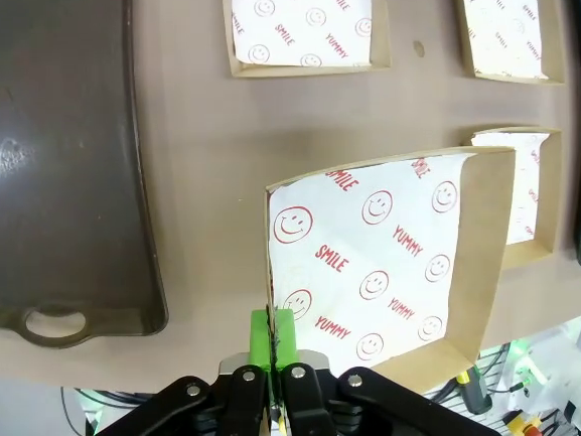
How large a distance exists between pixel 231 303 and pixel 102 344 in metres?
0.155

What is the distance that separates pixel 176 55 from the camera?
28.3 cm

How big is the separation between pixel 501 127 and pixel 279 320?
13.20 inches

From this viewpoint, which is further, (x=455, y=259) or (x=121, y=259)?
(x=121, y=259)

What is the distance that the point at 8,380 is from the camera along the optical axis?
1.129 feet

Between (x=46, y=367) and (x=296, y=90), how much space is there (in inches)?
16.38

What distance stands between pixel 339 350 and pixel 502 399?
0.674m

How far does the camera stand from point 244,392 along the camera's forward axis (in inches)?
3.62

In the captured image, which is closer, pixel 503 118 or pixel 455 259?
pixel 455 259

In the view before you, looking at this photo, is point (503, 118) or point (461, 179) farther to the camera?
point (503, 118)

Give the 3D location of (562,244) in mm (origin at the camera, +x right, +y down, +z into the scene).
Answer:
(360, 34, 390)

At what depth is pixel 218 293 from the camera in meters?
0.344

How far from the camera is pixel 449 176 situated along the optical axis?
0.171 metres

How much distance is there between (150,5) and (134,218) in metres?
0.194

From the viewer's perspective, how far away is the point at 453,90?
0.320 meters

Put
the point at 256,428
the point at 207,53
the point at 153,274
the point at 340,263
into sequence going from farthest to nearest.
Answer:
the point at 153,274, the point at 207,53, the point at 340,263, the point at 256,428

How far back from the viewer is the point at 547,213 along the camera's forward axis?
359 millimetres

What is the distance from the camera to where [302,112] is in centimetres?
30.9

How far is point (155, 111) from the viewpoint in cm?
29.3

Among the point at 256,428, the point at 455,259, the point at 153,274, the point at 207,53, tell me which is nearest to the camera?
the point at 256,428

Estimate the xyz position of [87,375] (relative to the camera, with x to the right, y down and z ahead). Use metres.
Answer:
(-0.235, 0.183, 0.352)

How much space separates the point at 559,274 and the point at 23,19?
700mm

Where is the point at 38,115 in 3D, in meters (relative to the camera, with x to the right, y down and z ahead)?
(-0.234, -0.096, 0.275)
